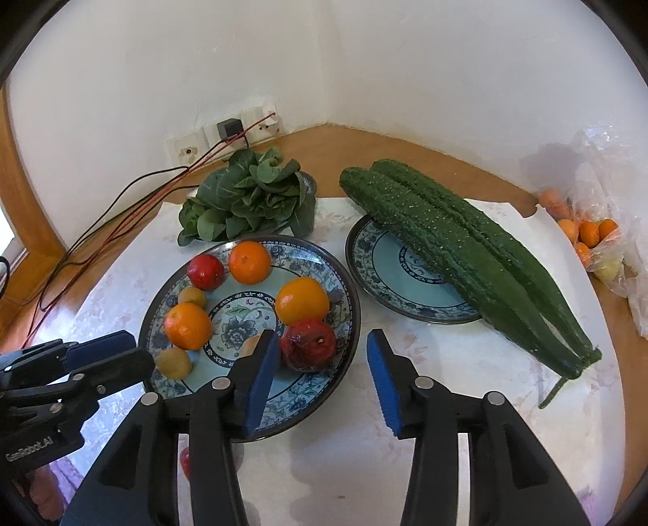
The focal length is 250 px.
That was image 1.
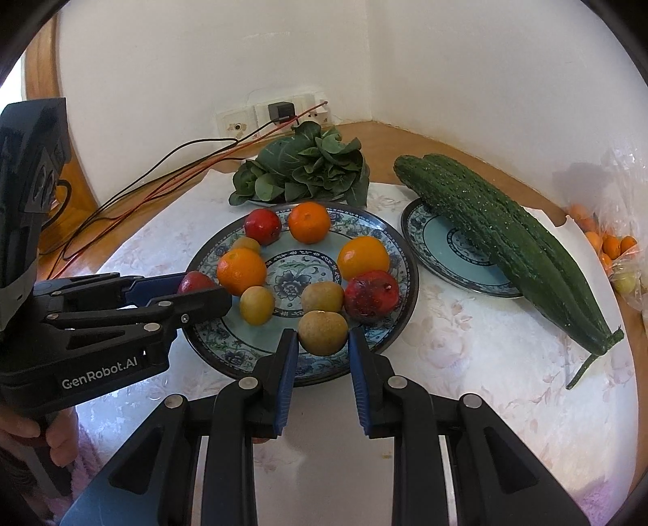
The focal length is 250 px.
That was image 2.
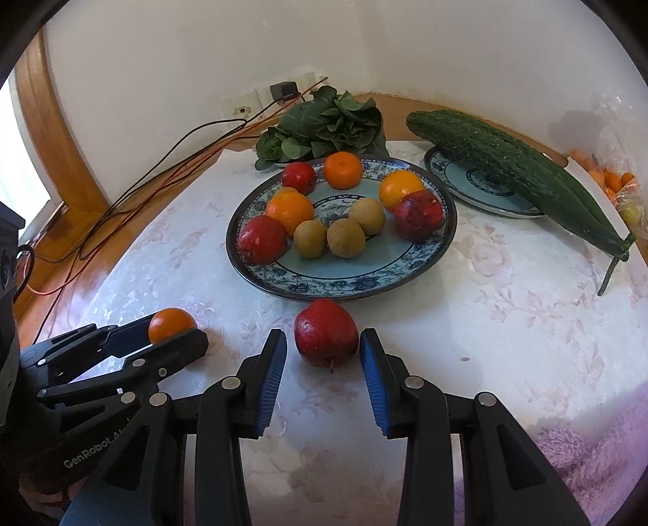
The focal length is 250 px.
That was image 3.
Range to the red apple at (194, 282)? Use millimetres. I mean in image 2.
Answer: Its depth is about 140 millimetres.
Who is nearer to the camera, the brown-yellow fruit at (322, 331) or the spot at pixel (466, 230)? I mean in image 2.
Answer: The brown-yellow fruit at (322, 331).
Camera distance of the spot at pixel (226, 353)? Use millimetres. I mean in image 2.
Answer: 137 millimetres.
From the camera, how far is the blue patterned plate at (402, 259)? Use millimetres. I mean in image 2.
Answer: Approximately 177 millimetres.
